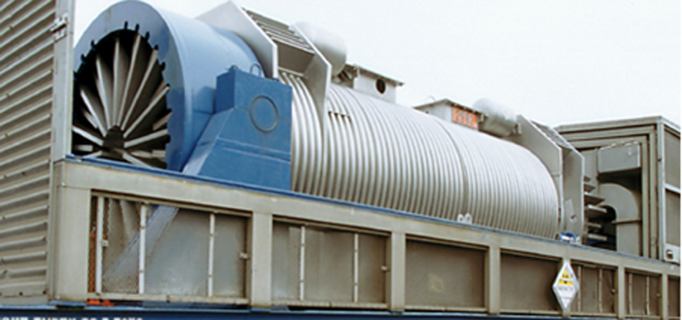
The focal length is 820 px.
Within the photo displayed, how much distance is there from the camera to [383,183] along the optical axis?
33.4 ft

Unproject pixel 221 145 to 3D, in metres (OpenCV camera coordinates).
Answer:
(-1.07, -0.13, 7.33)

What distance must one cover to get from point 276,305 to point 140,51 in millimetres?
3841

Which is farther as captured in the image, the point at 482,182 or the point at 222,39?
the point at 482,182

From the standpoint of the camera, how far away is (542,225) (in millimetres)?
13375

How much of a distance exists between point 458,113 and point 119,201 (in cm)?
909

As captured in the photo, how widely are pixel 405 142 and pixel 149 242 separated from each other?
5.58 metres

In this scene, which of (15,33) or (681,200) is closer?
(15,33)

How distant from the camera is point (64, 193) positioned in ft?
17.6

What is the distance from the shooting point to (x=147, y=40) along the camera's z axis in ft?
28.1

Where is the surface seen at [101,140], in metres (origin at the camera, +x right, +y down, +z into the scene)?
(-2.75, -0.23, 9.47)

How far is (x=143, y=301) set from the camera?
18.8ft

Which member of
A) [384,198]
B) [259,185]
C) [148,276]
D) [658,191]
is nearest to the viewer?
[148,276]

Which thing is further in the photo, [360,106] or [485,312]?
[360,106]

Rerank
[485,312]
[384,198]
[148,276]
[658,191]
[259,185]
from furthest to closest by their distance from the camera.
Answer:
[658,191] → [384,198] → [485,312] → [259,185] → [148,276]

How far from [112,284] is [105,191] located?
64cm

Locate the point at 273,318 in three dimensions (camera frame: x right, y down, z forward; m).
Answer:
(-0.53, 1.24, 6.41)

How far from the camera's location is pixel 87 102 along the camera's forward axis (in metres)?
9.73

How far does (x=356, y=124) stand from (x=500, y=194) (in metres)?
3.08

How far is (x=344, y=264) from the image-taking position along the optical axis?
23.6 ft

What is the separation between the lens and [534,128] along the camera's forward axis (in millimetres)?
15062

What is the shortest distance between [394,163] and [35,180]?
5468mm

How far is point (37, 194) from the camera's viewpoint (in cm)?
566
